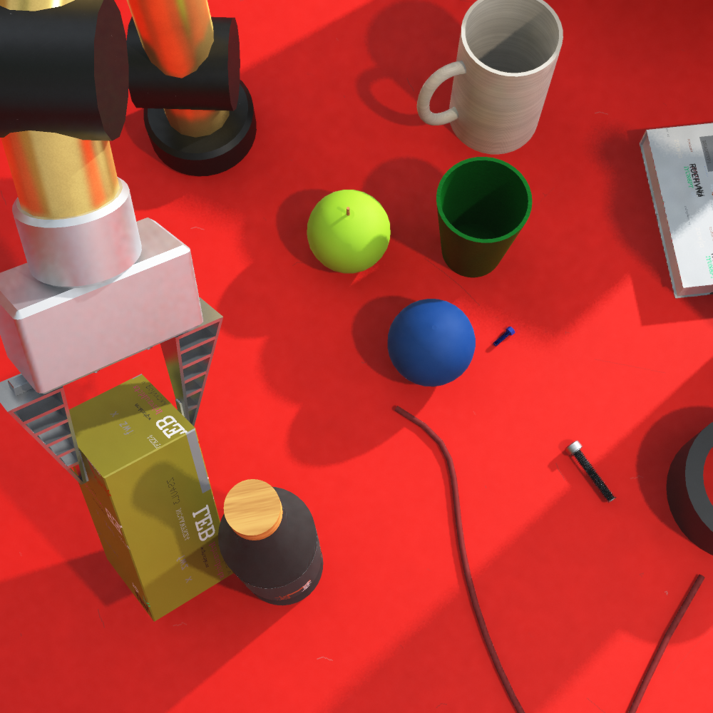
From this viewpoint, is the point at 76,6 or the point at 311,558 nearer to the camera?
the point at 76,6

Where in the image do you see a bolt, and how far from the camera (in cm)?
(504, 336), 81.8 cm

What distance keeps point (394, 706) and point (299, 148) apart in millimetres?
454

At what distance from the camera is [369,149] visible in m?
0.88

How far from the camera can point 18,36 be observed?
48.0cm

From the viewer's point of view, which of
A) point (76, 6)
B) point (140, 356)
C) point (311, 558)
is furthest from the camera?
point (140, 356)

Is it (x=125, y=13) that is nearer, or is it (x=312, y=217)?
(x=312, y=217)

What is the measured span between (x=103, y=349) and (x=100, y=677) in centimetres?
28.5

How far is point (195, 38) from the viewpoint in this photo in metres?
0.73

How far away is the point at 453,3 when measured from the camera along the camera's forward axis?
0.92 m

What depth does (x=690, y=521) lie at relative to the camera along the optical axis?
748 mm

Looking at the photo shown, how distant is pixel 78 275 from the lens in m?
0.55

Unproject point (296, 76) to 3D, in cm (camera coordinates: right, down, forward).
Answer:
(-5.2, -24.3, 90.0)

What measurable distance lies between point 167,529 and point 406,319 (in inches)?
9.19

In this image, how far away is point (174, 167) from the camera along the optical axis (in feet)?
2.83

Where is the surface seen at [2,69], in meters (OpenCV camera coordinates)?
(-0.164, -0.133, 0.481)

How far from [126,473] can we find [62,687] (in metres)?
0.22

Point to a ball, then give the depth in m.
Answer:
(431, 342), 0.753 m

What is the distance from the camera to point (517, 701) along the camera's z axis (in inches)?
28.78
